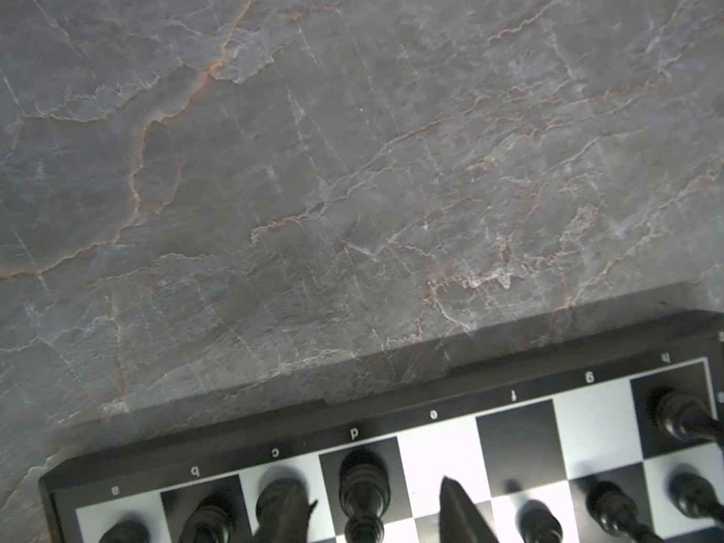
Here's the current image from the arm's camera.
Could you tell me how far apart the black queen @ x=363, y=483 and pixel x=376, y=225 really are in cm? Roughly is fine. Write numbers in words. Ten centimetres
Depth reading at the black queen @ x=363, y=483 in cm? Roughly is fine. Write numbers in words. Thirteen centimetres
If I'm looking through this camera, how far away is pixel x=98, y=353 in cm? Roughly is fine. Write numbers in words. Fifteen centimetres
